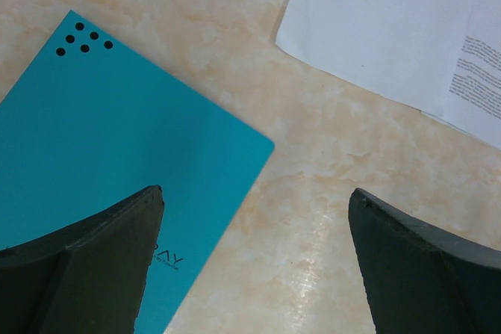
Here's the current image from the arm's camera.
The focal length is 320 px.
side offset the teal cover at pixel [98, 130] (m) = left 0.145
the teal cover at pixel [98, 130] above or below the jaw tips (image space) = above
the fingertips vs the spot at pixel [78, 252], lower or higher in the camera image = higher
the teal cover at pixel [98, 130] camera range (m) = 0.303
